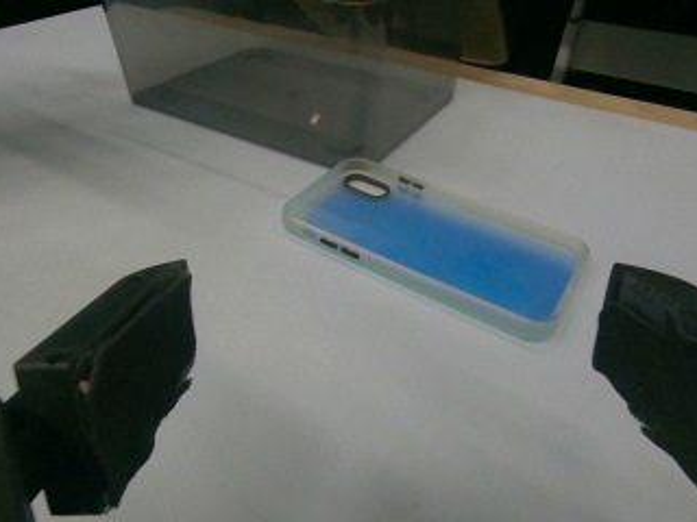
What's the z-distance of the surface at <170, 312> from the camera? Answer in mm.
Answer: Approx. 78 millimeters
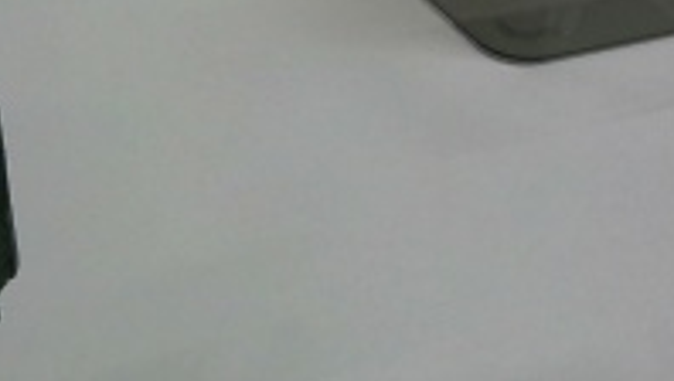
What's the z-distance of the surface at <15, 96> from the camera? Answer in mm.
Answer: Approx. 270 millimeters
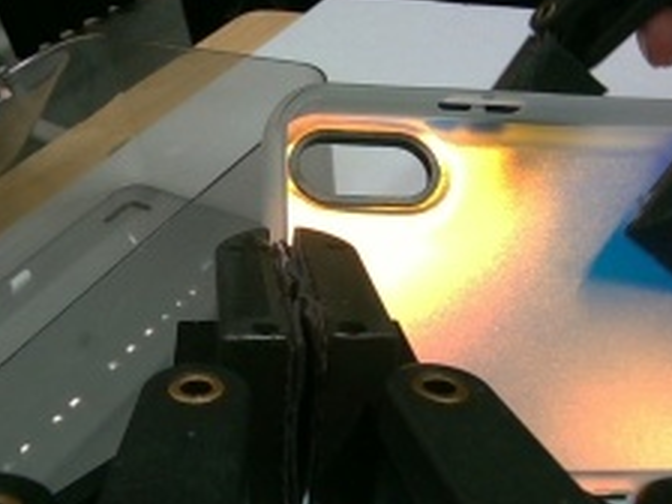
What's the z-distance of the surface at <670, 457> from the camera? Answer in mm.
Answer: Approx. 101 millimeters
